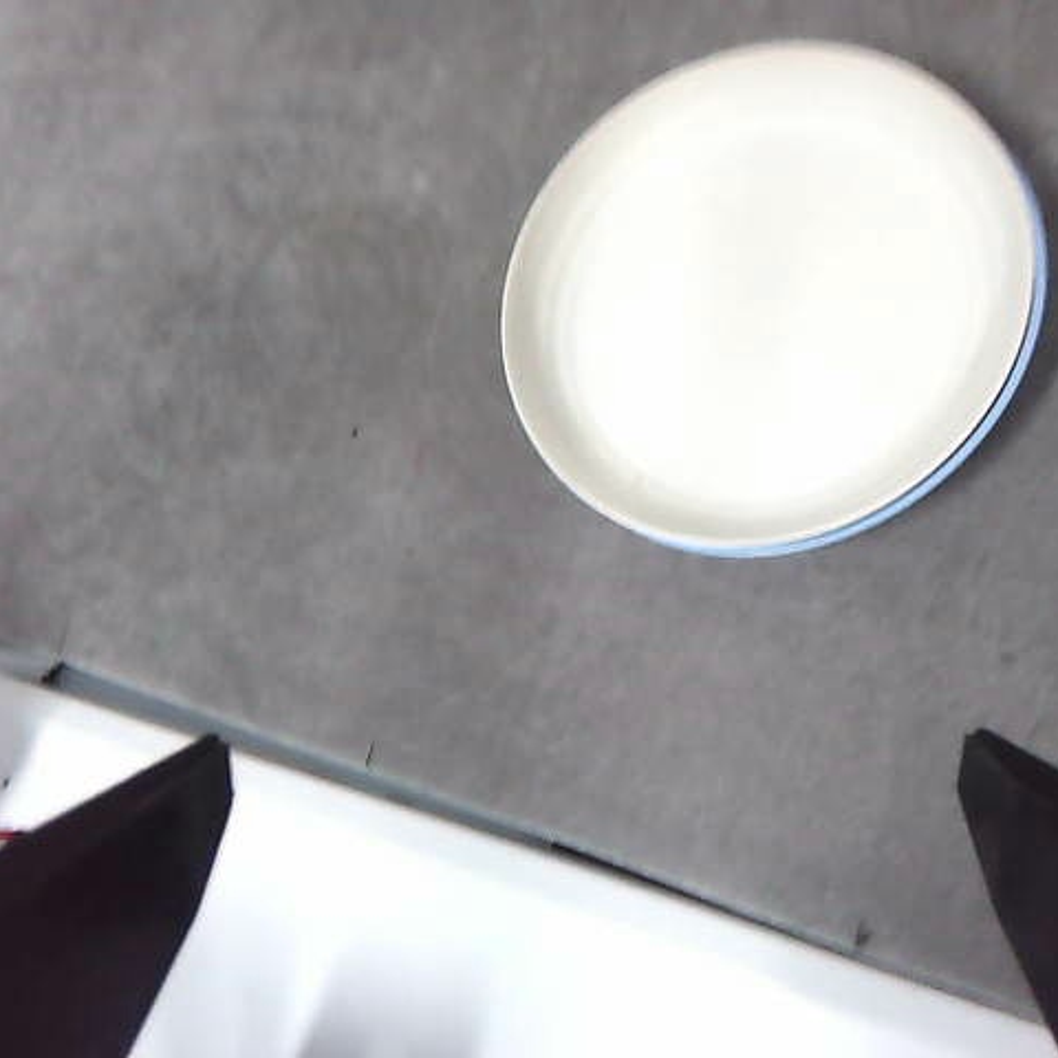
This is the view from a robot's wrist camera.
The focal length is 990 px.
The white plate measures 0.204 m across.
In camera coordinates, the white plate has a depth of 0.405 m.
